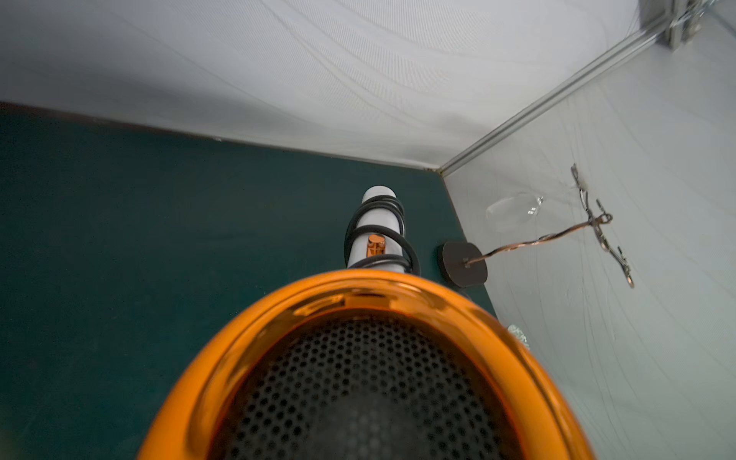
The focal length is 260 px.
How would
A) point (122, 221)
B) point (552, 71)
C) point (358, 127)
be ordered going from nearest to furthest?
1. point (122, 221)
2. point (358, 127)
3. point (552, 71)

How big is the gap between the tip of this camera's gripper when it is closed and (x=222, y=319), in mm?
323

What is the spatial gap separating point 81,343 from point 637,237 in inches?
38.36

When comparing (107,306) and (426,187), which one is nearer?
(107,306)

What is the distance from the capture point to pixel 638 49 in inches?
22.21

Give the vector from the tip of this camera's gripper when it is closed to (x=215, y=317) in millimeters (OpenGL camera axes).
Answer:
(-197, -68, -247)

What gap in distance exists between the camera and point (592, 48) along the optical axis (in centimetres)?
55.8

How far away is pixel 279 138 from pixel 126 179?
239 mm

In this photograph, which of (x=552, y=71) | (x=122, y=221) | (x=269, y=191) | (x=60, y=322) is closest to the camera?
(x=60, y=322)

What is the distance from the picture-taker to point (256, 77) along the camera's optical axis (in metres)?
0.362

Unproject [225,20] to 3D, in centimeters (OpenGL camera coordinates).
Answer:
(-15.2, 20.8, -28.3)

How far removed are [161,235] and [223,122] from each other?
18.8 centimetres

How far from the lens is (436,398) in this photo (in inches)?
2.43

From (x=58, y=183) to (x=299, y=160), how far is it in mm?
331

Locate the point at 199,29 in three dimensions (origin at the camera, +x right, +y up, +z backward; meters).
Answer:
(-0.180, 0.198, -0.283)

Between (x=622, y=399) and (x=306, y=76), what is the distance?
0.957 meters

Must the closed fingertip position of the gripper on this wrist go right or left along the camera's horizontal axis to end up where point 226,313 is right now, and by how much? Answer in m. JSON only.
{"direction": "left", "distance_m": 0.187}

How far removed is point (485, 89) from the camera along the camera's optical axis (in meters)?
0.574

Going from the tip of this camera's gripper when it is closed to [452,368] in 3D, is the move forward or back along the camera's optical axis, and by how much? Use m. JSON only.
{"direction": "back", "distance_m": 0.027}

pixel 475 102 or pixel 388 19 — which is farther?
pixel 475 102

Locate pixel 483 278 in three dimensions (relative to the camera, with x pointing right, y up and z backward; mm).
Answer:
(355, -155, -762)

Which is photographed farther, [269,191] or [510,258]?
[510,258]

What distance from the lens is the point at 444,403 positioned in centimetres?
6.1

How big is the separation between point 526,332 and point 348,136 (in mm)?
735

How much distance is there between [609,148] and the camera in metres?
0.614

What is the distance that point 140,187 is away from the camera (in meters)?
0.346

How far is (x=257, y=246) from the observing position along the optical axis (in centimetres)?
41.1
